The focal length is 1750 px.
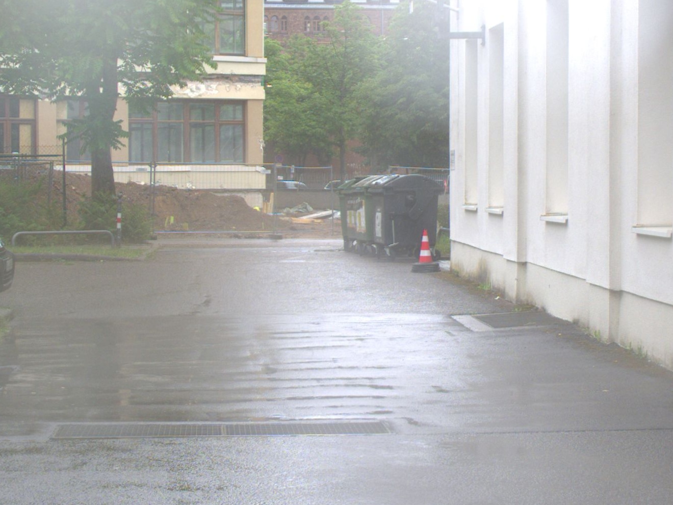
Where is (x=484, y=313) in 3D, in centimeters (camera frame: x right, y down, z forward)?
(157, 65, 1861)

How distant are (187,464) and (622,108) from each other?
669cm

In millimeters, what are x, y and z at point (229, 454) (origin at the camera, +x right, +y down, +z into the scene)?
(-620, 1160, 10115)

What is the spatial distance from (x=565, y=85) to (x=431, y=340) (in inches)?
137

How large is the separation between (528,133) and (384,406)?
807 centimetres

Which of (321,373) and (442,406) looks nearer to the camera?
(442,406)

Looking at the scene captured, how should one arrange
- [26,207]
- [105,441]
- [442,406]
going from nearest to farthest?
[105,441] < [442,406] < [26,207]

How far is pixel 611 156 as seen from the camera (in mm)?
15353

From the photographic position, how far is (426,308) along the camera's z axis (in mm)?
19472

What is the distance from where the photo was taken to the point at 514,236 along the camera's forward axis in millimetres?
21258

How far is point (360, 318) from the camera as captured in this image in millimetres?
18051

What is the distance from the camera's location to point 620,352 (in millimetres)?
14653

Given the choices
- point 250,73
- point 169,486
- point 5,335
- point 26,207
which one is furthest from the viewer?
point 250,73

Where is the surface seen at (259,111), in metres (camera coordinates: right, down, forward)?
(-3.02, -5.49, 68.64)

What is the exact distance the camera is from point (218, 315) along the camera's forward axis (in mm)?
19251

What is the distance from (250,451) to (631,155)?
19.8 feet

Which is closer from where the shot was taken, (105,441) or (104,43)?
(105,441)

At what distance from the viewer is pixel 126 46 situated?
113 feet

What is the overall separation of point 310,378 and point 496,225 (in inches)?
358

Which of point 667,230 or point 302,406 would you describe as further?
point 667,230

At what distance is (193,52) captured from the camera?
112 ft

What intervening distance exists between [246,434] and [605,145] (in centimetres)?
599

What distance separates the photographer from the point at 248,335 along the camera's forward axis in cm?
1710
